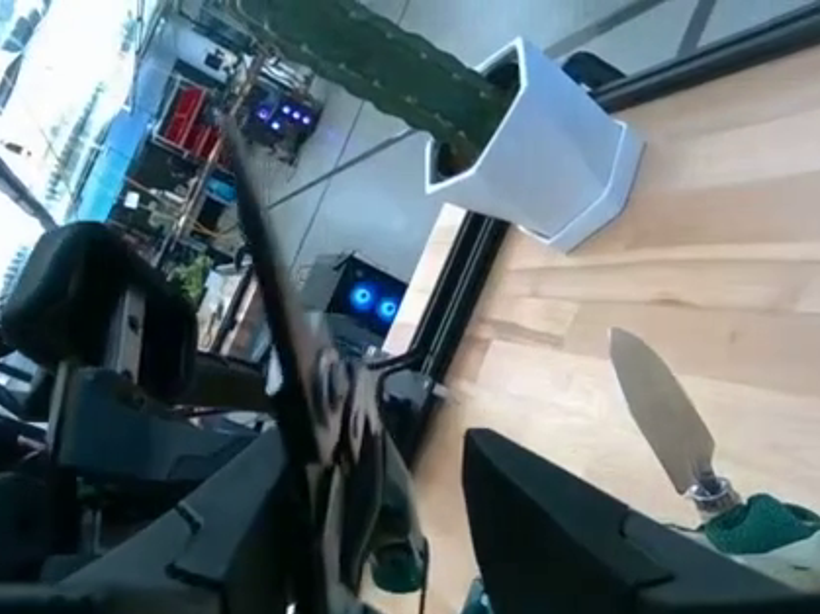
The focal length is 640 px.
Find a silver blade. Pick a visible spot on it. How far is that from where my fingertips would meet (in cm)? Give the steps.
Where the fingertips would meet: at (389, 455), depth ≈ 10.9 cm
Silver blade: at (664, 411), depth ≈ 24.8 cm
Ahead = object depth - fingertip depth = 24.8 - 10.9 = 13.9 cm
Right of the fingertips ≈ 12.2 cm
Down from the fingertips ≈ 0.7 cm
Straight-line distance = √(ahead² + right² + down²) = √(13.9² + 12.2² + 0.7²) = 18.5 cm
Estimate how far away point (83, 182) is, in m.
5.076
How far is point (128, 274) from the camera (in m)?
0.199
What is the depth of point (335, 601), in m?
0.089
